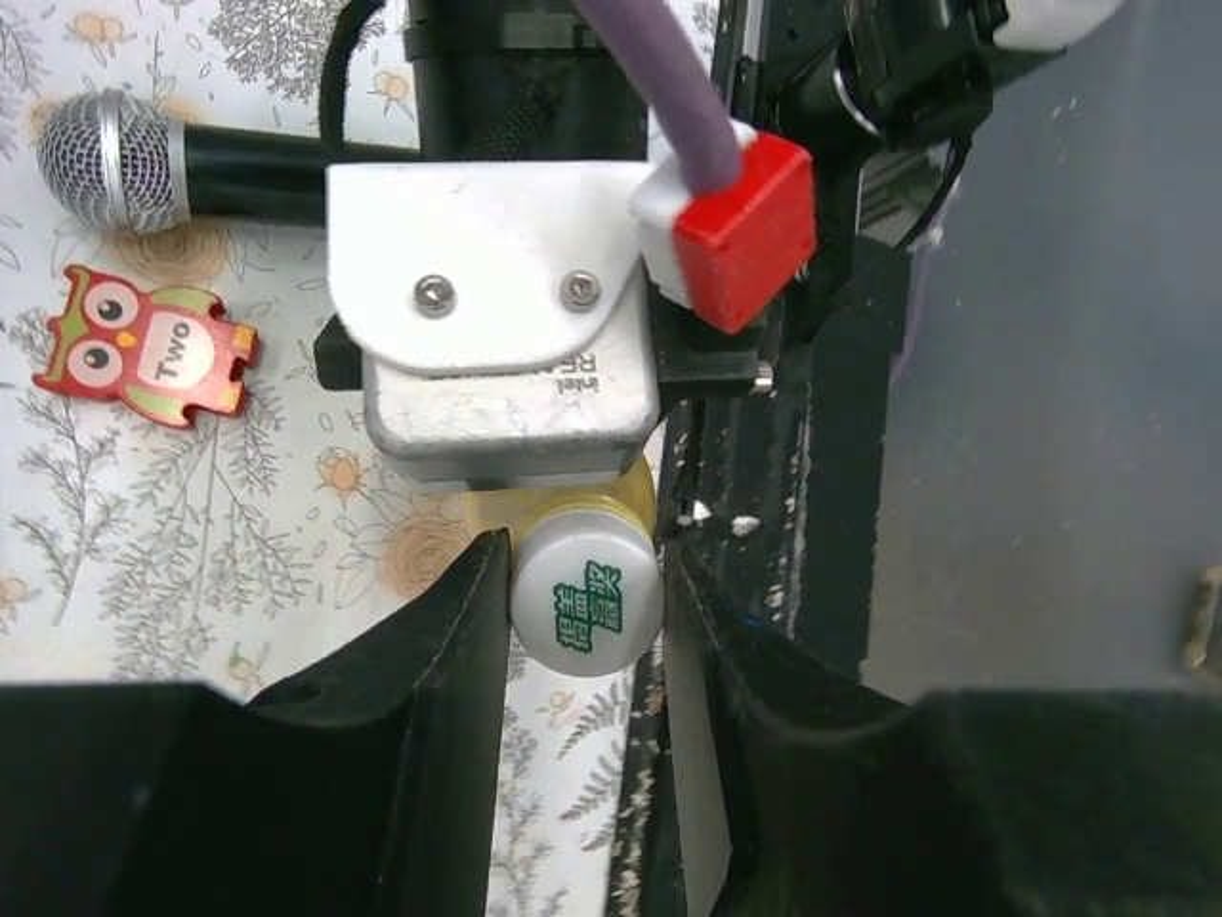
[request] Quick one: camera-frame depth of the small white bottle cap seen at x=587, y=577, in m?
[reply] Roughly 0.136 m.
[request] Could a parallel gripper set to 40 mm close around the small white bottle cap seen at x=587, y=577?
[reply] yes
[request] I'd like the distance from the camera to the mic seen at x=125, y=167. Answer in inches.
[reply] The camera is 10.2 in from the mic seen at x=125, y=167.
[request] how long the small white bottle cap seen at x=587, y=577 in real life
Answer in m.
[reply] 0.031 m end to end.
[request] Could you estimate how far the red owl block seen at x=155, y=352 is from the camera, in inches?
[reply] Roughly 11.2 in from the viewpoint.
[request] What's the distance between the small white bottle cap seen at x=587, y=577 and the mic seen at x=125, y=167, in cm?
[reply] Straight line: 24.1 cm.
